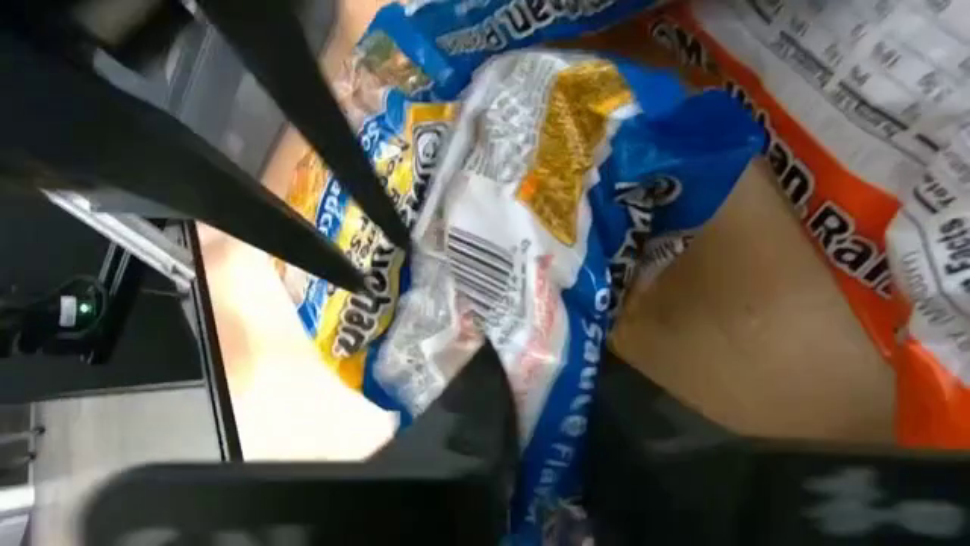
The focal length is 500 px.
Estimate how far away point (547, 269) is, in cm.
8.8
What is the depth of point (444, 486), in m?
0.035
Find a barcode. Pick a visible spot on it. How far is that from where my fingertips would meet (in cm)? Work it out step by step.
Where the fingertips would meet: pixel (530, 358), depth ≈ 10.9 cm
Barcode: pixel (479, 260), depth ≈ 10.0 cm
Forward = object depth - fingertip depth = 10.0 - 10.9 = -0.9 cm
Right of the fingertips ≈ -1.1 cm
Down from the fingertips ≈ -2.1 cm
Distance = √(forward² + right² + down²) = √((-0.9)² + (-1.1)² + (-2.1)²) = 2.5 cm
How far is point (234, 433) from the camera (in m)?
0.329
